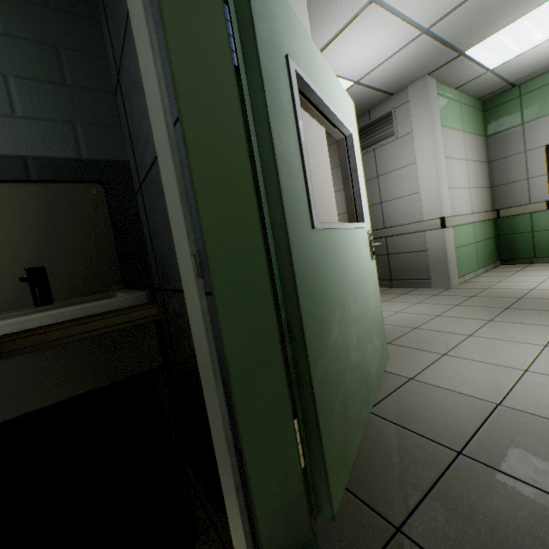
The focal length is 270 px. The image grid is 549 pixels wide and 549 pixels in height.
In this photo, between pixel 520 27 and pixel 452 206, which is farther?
pixel 452 206

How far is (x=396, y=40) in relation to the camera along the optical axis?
329 cm

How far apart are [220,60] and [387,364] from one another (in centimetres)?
223

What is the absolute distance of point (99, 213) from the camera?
128 centimetres

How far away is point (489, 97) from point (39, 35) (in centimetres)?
700

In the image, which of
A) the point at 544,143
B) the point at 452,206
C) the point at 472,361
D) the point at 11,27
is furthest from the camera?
the point at 544,143

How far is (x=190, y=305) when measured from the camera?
899mm

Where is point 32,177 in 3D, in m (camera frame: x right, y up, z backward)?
(-1.03, 0.41, -1.17)

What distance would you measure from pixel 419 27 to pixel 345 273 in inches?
139

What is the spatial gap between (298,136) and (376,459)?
1.48 metres

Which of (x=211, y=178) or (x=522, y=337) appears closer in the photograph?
(x=211, y=178)

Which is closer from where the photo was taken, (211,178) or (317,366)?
(211,178)

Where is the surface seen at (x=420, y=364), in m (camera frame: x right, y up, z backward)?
(1.13, -0.70, -2.13)

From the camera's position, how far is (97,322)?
0.73m

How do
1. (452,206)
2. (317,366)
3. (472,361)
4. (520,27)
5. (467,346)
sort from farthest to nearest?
(452,206) → (520,27) → (467,346) → (472,361) → (317,366)

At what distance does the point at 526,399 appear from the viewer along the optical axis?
5.03 ft

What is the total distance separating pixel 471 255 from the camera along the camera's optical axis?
495cm

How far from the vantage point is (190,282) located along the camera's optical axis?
85cm

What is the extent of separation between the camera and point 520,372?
180 cm

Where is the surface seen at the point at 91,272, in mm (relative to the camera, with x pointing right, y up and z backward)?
(-836, 10, -1253)

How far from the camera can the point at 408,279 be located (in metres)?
4.97

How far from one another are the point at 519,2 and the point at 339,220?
3738mm

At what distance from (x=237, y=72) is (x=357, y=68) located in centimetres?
372
